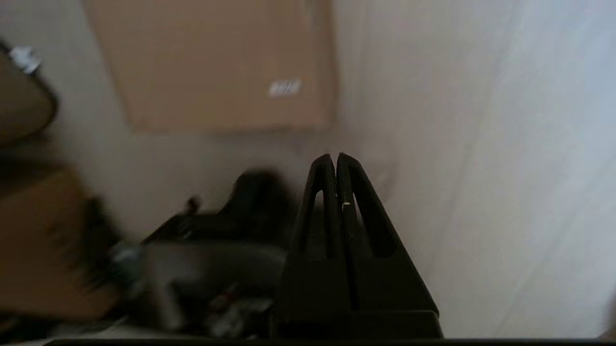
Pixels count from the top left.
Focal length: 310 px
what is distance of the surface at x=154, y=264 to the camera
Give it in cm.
57.2 centimetres.
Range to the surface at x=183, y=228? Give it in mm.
563 millimetres.
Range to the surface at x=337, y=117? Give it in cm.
58.5 centimetres.
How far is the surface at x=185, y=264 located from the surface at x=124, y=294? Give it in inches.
25.7 inches.
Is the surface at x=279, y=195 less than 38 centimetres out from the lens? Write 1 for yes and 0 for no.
0
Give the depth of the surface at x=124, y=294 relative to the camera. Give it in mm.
1020 millimetres.
